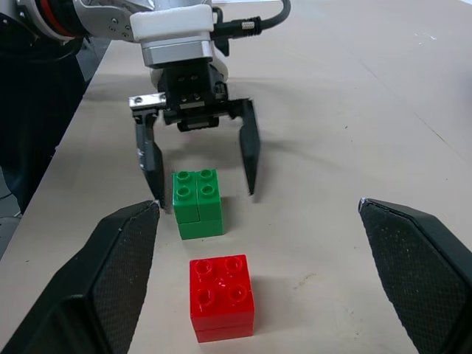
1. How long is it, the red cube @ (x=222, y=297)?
roughly 0.044m
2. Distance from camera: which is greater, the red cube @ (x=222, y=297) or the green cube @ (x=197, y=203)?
the green cube
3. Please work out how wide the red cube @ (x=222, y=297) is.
roughly 0.030m
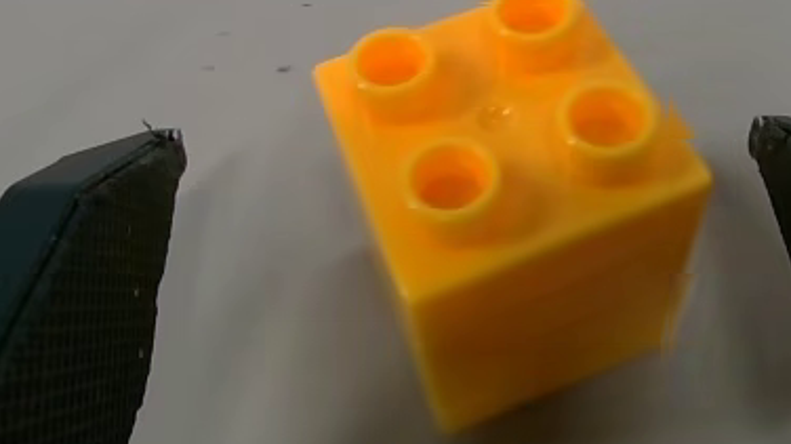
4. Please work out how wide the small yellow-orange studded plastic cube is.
roughly 0.033m
